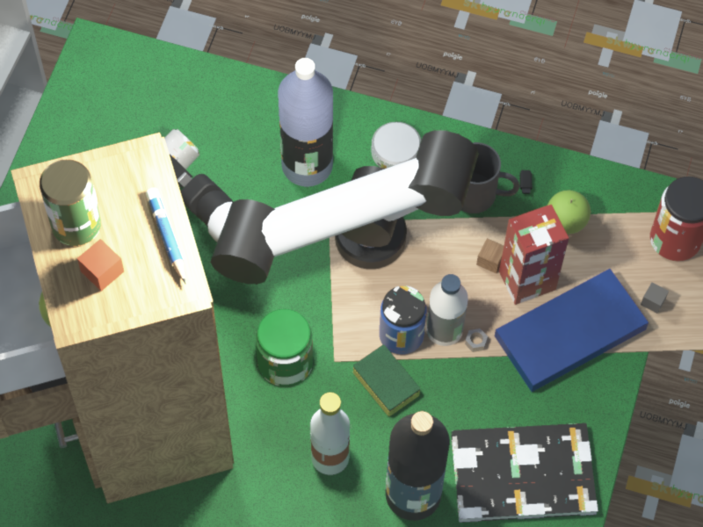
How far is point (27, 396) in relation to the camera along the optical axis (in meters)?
2.54

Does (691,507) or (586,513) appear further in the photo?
(691,507)

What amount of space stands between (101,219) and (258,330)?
52.3 cm

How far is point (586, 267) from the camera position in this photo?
309.3cm

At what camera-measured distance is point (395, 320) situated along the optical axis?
2.92 metres

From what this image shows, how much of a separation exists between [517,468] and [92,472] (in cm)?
66.1

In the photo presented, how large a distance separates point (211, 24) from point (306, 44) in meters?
0.22

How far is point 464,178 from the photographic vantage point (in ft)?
9.25

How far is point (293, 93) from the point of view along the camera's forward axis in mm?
2932

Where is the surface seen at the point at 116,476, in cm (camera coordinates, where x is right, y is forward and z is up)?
(-35.6, 281.5, -32.3)

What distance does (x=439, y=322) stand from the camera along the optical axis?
2952mm

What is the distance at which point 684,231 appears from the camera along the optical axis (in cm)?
299.7

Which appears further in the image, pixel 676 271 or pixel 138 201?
pixel 676 271

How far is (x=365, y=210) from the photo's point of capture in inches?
111.15

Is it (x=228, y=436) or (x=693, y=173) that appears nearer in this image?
(x=228, y=436)

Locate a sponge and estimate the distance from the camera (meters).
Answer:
(386, 380), 2.967 meters

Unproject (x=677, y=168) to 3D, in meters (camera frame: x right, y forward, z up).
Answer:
(0.706, 4.030, 0.207)

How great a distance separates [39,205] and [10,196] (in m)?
0.71
